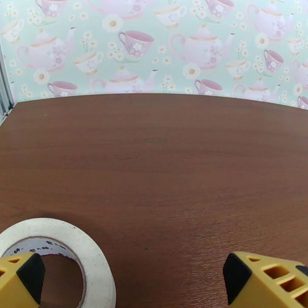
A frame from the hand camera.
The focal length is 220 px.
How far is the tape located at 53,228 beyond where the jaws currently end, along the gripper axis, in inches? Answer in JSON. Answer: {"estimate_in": 2.3}
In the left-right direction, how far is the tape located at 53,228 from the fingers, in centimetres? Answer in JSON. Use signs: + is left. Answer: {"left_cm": 7.2}
